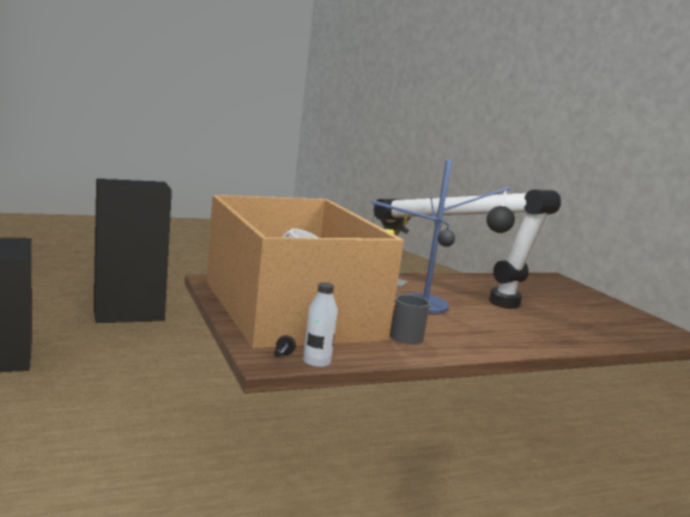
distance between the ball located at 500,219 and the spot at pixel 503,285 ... 0.8 ft
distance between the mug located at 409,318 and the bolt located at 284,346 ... 0.9 ft
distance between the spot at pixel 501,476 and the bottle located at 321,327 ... 5.3 ft
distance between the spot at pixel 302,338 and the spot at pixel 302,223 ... 1.4 ft
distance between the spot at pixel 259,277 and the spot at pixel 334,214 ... 1.4 ft
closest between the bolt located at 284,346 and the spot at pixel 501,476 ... the bolt located at 284,346
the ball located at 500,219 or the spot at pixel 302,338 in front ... the spot at pixel 302,338
